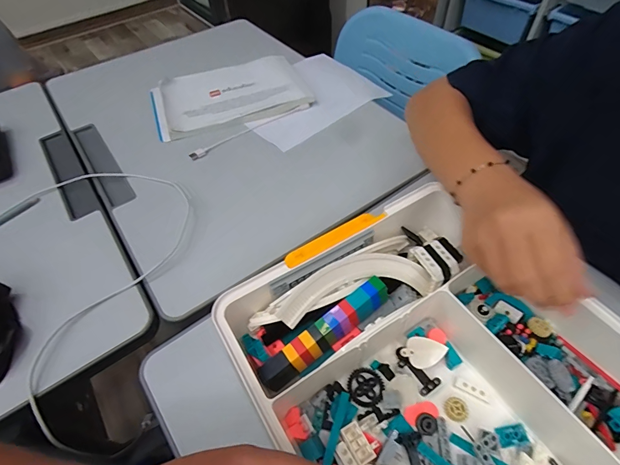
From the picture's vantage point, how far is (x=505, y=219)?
0.268 metres

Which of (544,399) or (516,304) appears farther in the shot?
(516,304)

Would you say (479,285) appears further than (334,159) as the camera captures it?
No

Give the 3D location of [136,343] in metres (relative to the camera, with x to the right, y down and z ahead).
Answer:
(-0.191, 0.122, 0.396)

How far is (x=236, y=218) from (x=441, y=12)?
1.416 metres

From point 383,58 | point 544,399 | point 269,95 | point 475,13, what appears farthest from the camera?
point 475,13

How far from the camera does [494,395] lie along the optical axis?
0.347m

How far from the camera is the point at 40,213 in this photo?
0.509 meters

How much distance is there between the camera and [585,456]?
11.92 inches

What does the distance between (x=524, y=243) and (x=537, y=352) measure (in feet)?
0.521

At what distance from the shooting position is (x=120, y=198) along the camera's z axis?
0.523 m

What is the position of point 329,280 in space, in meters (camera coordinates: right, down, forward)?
(0.019, 0.046, 0.343)

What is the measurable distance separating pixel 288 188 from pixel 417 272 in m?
0.237

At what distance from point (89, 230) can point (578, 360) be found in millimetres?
599

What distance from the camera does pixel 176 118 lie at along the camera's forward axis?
770 mm

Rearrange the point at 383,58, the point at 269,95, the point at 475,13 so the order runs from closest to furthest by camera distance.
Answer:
the point at 269,95, the point at 383,58, the point at 475,13

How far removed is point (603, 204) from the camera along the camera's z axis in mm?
379

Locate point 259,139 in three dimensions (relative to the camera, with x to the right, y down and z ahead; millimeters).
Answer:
(-85, -155, 598)

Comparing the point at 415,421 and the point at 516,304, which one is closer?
the point at 415,421

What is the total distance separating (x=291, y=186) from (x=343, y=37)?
0.541 m

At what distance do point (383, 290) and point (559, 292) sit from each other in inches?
5.50

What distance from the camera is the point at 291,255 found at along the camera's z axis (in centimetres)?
38.7

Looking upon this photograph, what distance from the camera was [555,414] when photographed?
319mm
